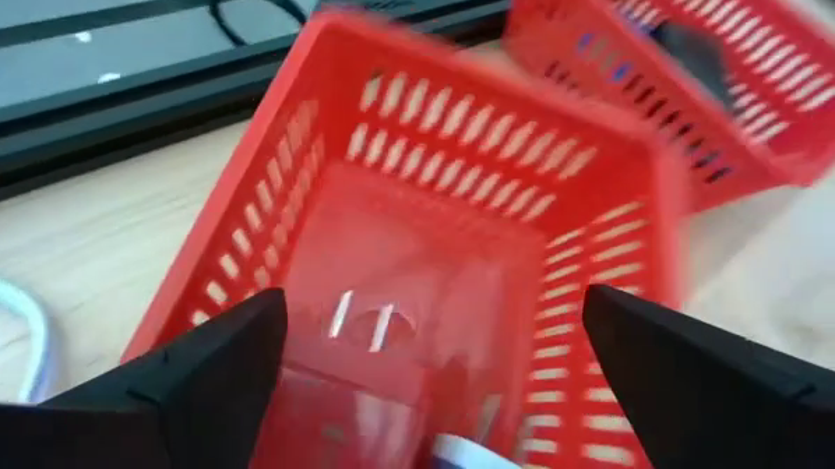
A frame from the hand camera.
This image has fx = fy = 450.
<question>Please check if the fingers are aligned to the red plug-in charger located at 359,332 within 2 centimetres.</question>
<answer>No.</answer>
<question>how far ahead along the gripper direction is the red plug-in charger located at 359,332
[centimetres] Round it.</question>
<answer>3 centimetres.</answer>
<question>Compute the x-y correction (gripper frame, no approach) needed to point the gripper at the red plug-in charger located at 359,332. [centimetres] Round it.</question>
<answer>2 centimetres to the left, then 3 centimetres down.</answer>
